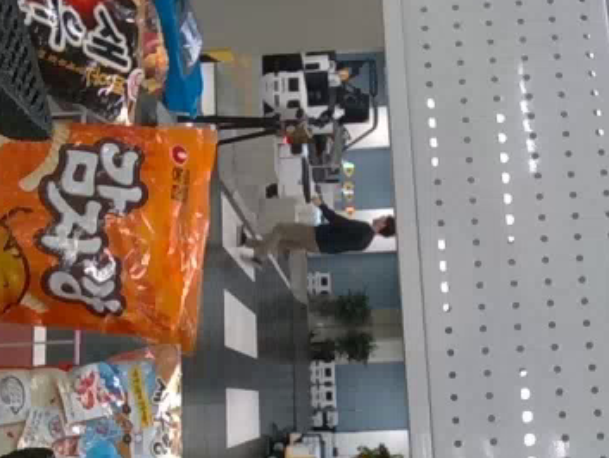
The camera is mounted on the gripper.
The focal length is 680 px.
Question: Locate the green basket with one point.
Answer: not in view

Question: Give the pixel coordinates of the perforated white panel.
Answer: <549, 315>

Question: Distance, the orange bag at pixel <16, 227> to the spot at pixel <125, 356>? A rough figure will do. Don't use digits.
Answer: eleven centimetres

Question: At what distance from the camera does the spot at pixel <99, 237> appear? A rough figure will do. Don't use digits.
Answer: forty-six centimetres

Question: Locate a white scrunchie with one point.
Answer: white scrunchie not visible

